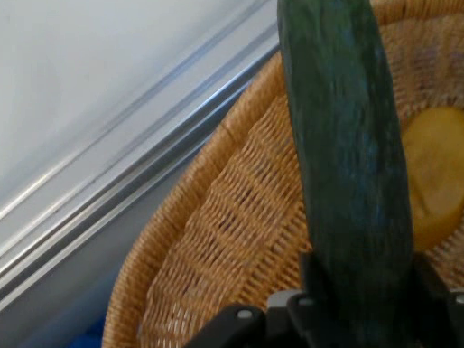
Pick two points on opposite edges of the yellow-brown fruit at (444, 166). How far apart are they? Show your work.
Actual size ≈ 7.5 cm
Edges: (438, 107), (452, 232)
Apparent size = √((452 - 438)² + (232 - 107)²) = 126 px
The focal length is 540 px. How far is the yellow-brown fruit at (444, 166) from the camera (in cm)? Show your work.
Depth = focal length · actual size / apparent size = 540 · 7.5 / 126 = 32.1 cm
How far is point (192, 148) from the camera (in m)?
0.48
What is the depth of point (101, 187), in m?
0.47
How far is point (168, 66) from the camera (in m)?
0.50
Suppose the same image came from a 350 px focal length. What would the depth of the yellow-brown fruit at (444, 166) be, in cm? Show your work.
Depth = focal length · actual size / apparent size = 350 · 7.5 / 126 = 20.8 cm
